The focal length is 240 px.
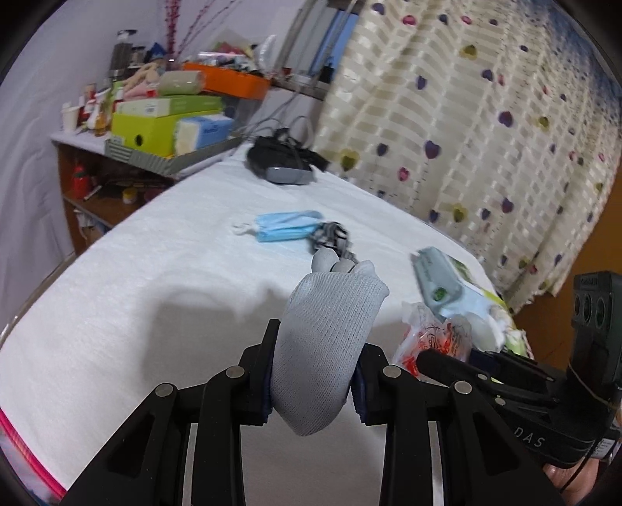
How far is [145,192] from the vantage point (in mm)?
686

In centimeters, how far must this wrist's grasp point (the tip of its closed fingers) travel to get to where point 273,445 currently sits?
10.1

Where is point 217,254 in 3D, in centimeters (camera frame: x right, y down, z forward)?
(-10.6, -1.1, 25.9)

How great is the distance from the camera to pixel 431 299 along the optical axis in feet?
1.06

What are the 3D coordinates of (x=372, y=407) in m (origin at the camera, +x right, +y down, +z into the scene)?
(0.020, 0.046, 0.065)

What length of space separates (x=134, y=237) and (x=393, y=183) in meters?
0.76

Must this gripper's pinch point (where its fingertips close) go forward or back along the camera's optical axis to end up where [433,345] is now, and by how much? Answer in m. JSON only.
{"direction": "forward", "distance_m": 0.021}

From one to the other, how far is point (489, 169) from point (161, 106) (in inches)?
38.26

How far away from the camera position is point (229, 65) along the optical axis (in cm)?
49.8

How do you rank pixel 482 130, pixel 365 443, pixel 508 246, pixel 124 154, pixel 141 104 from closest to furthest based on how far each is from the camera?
pixel 365 443 < pixel 141 104 < pixel 124 154 < pixel 482 130 < pixel 508 246

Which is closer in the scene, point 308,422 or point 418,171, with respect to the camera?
point 308,422

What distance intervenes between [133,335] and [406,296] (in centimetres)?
34.2

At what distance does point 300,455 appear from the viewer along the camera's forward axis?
5.38 inches

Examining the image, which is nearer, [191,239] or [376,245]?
[191,239]

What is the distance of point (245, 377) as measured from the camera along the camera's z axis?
0.07 metres

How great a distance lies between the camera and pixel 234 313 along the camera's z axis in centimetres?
21.3

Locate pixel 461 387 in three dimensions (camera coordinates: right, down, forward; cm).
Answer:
(5.1, 4.2, 6.2)

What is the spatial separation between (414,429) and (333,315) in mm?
51

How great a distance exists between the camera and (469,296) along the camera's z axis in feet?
0.93

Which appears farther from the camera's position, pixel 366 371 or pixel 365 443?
pixel 365 443

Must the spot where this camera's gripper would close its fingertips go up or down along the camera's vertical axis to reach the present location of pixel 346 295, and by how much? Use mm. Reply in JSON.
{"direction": "up", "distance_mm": 22}

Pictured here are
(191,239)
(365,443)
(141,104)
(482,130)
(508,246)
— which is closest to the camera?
(365,443)

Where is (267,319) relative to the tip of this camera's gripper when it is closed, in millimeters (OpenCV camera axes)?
(-41, 18, 92)

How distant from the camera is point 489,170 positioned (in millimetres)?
633

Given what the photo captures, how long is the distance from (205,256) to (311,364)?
0.21 m

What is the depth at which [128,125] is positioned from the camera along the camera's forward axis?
0.32 meters

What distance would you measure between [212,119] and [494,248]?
1125 mm
